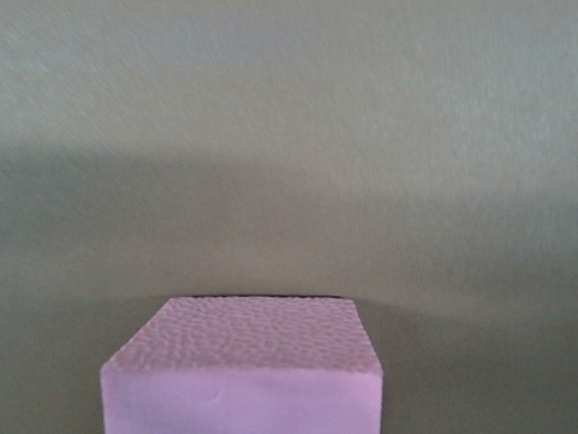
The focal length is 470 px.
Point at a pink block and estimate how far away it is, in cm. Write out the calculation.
Location: (239, 388)
Edges: (102, 388), (381, 392)
Size in the image = sqrt((381 - 102)^2 + (392 - 388)^2) = 279 px
Real size: about 5.9 cm
Depth = focal length * real size / size in the image = 470 * 5.9 / 279 = 9.9 cm
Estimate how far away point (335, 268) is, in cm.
15.2
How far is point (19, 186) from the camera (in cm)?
14.8
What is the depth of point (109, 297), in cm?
15.6
